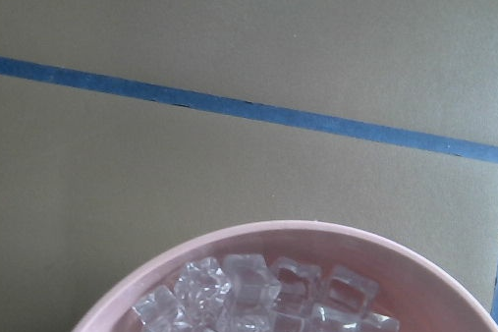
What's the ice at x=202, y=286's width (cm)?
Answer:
2.5 cm.
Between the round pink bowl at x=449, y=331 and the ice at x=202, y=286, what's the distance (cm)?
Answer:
11.1 cm.
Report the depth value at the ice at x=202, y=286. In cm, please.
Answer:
21.3 cm.
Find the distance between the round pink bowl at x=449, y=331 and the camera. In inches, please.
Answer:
7.9 in.
